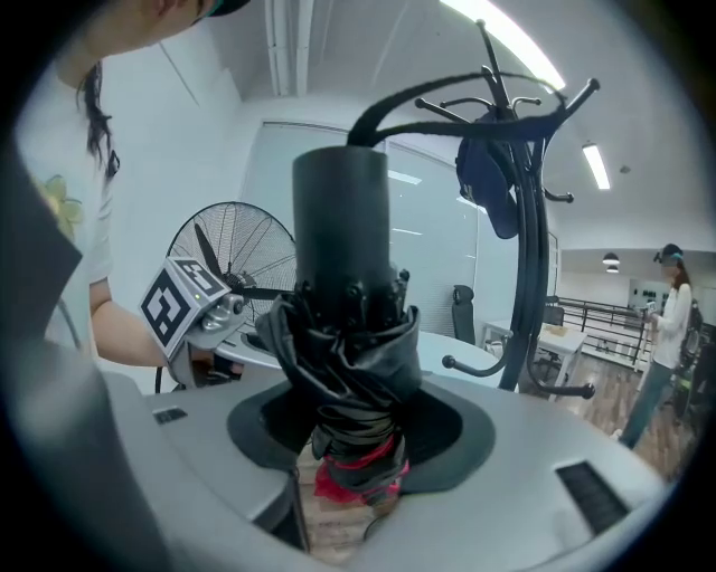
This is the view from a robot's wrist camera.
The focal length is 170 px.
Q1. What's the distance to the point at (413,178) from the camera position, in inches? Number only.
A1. 52.8

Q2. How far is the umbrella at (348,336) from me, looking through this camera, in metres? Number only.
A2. 0.065

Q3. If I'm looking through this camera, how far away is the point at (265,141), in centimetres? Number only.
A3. 100.8

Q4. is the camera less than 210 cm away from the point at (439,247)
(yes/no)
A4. yes

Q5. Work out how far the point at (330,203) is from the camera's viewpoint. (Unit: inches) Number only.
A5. 2.4

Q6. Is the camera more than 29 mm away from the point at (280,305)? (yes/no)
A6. yes

